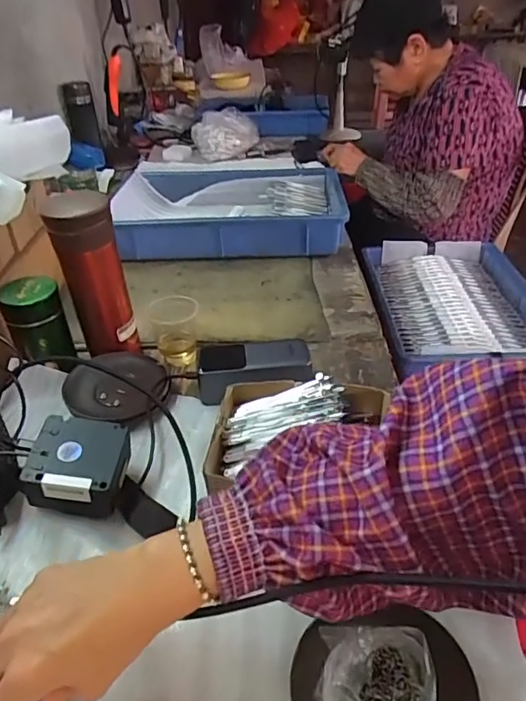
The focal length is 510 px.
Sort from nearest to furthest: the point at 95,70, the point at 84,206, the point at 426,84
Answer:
1. the point at 84,206
2. the point at 426,84
3. the point at 95,70

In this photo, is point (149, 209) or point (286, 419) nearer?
point (286, 419)

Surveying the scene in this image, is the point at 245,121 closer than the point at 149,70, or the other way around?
the point at 245,121

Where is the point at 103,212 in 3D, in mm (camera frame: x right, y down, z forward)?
(-173, -150, 559)

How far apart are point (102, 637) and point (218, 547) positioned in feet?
0.259

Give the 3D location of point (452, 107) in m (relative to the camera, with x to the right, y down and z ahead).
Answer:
(0.399, -0.512, 1.085)

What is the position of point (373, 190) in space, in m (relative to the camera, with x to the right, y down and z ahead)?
(0.269, -0.388, 1.251)

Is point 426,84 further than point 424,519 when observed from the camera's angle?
Yes

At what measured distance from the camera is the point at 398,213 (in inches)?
48.91

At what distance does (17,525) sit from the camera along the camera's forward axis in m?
0.463

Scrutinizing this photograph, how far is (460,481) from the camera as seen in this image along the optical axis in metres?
0.270

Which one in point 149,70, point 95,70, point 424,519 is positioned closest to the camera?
point 424,519

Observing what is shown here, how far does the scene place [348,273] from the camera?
841mm

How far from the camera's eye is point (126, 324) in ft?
2.087

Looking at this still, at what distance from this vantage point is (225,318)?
745mm

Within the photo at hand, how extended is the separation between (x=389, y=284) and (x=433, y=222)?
29.7 cm

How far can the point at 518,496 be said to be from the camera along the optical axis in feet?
0.897

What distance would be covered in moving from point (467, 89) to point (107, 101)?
923mm

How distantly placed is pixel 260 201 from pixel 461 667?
880mm

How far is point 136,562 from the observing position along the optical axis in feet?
0.992

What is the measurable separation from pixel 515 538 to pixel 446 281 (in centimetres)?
79.8

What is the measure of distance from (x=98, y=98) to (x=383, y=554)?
1431mm

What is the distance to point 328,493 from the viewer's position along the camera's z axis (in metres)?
0.291
